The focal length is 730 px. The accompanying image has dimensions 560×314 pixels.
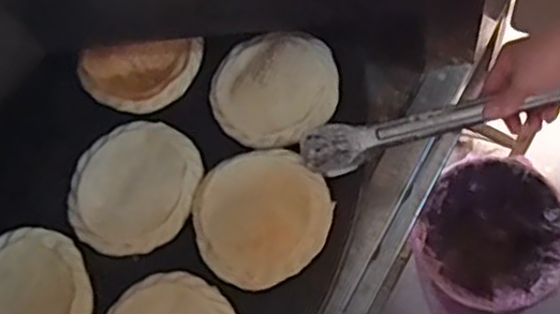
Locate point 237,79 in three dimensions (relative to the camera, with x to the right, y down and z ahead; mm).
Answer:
(-43, -83, 785)

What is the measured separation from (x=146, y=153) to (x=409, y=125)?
0.903ft

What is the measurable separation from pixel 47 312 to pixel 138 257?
0.309 ft

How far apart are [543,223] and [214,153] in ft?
1.96

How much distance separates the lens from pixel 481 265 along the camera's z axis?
129.6cm

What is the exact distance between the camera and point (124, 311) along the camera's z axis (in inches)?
28.03

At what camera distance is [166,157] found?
2.514 ft

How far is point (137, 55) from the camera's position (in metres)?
0.80

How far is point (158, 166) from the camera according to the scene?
2.511 feet

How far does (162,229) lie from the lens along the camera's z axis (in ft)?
2.47

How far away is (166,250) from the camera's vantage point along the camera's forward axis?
2.462 ft

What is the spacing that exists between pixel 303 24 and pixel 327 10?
0.03 meters

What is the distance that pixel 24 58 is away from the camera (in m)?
0.78

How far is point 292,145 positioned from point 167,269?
0.559 feet

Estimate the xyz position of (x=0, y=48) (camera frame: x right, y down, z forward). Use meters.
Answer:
(-0.270, -0.108, 0.762)

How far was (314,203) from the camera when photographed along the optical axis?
719 mm

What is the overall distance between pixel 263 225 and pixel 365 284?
1.137ft

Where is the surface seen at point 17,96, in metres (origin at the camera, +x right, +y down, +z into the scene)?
(-0.261, -0.063, 0.788)
